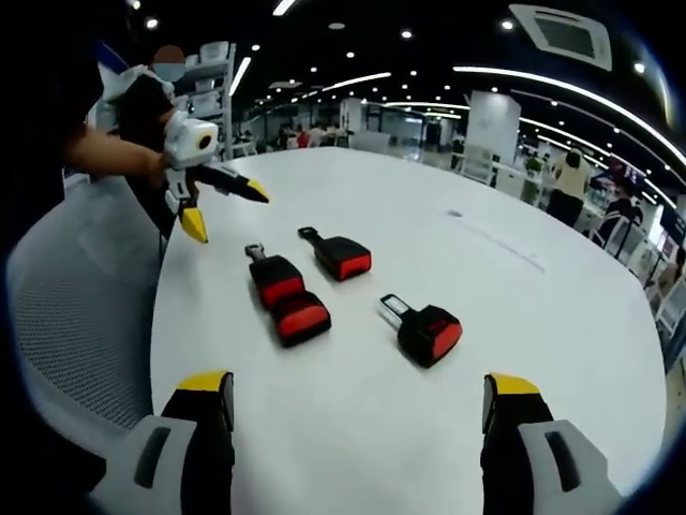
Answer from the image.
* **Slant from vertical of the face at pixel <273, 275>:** 86 degrees
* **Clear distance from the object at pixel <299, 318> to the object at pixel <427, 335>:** 6.0 cm
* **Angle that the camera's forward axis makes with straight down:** 57 degrees
